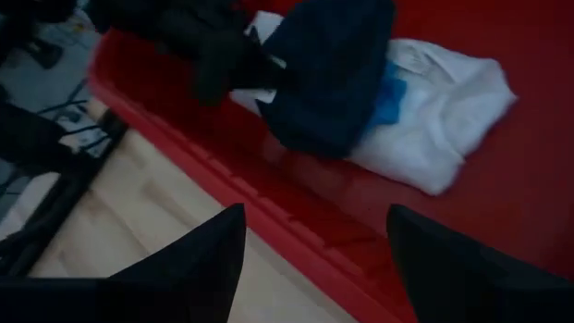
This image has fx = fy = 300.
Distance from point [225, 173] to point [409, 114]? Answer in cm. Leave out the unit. 20.7
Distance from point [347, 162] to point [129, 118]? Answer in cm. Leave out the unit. 26.4
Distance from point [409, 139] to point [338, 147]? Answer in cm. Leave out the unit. 7.6
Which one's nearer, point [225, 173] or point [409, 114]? point [225, 173]
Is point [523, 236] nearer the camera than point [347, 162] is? yes
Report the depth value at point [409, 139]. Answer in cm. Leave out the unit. 32.0
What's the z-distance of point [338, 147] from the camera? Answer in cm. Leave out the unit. 32.7
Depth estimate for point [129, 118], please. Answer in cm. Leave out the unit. 32.6
